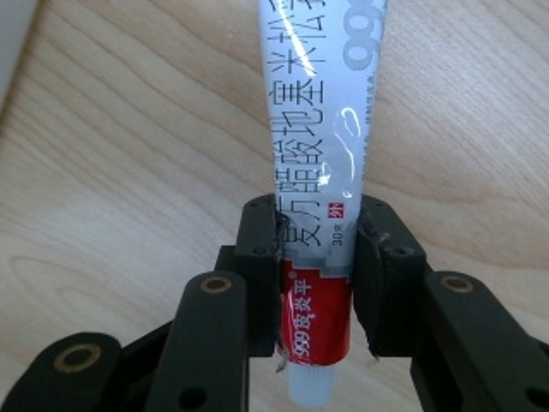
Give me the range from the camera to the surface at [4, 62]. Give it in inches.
4.5
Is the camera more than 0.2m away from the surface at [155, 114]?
no
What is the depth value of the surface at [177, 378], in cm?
5.1
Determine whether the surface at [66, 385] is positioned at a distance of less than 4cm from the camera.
no
